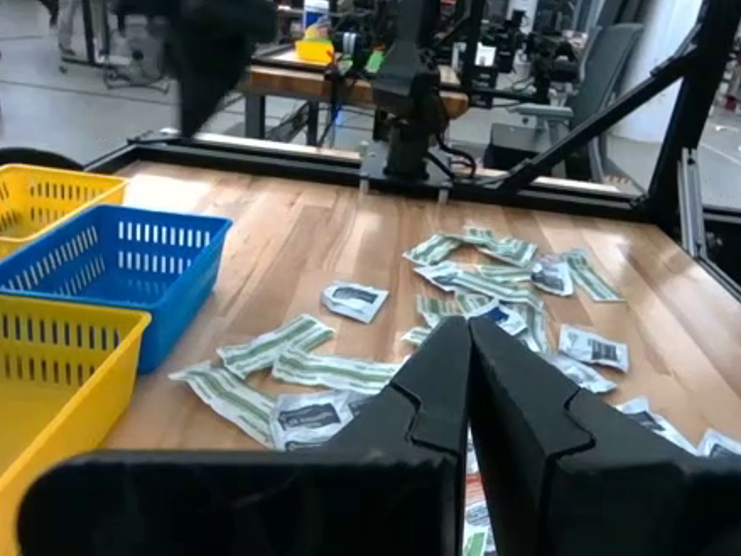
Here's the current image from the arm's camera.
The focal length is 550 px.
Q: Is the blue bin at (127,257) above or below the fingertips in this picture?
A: Above.
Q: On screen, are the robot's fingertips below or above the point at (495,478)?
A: Above.
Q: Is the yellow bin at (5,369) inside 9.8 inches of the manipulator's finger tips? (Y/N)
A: N.
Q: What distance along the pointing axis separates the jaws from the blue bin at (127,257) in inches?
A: 13.0
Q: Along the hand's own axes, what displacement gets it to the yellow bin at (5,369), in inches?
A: 10.0 to the left; 4.6 down; 7.1 forward
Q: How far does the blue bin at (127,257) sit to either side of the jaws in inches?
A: 10.0 to the left
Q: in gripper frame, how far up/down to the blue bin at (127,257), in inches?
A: 3.9 down
